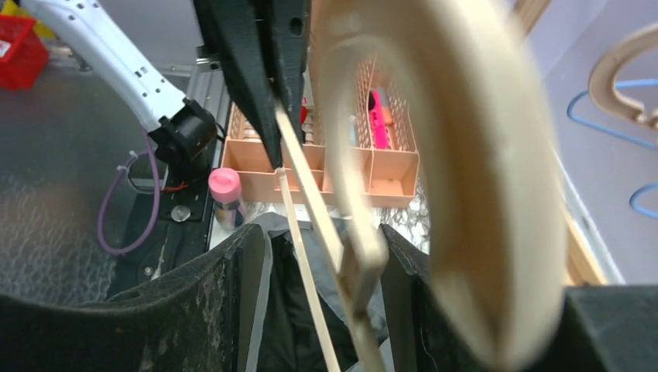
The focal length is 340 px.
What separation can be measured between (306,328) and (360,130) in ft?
1.277

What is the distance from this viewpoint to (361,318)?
12.2cm

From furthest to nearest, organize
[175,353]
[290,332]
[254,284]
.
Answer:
[290,332]
[254,284]
[175,353]

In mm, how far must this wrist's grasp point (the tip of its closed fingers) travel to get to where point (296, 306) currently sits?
314

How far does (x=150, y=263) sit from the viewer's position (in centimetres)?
50.2

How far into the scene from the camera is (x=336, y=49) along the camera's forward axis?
0.245ft

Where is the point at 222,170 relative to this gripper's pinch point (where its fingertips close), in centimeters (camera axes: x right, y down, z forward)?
(-14.5, -4.4, 31.5)

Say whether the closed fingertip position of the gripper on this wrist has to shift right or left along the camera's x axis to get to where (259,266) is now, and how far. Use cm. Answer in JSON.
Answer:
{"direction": "left", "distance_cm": 2.5}

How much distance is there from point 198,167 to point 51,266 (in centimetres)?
24.9

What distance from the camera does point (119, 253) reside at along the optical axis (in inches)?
18.60

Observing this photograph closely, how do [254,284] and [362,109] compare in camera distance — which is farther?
[362,109]

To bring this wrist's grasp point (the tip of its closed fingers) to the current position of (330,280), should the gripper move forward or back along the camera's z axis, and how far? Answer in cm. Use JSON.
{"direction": "forward", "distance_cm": 29.9}

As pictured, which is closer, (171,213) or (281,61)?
(281,61)

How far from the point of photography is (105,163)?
23.04 inches

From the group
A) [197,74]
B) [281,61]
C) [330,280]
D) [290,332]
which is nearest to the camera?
[281,61]

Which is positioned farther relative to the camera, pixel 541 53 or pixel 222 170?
pixel 541 53

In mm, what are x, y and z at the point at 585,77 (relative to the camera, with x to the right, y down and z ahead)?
(549, -239, 717)

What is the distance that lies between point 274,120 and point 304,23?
0.058m

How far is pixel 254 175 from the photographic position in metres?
0.518

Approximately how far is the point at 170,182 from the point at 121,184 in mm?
81

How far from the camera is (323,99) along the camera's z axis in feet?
0.277

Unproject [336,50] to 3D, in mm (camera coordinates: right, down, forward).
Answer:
(1, -31, 75)

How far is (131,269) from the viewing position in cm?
49.5

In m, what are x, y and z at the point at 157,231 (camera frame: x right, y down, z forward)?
(-0.275, 0.069, 0.532)

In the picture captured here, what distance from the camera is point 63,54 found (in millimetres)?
702

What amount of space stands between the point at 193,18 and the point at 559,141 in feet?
2.770

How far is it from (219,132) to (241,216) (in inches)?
7.93
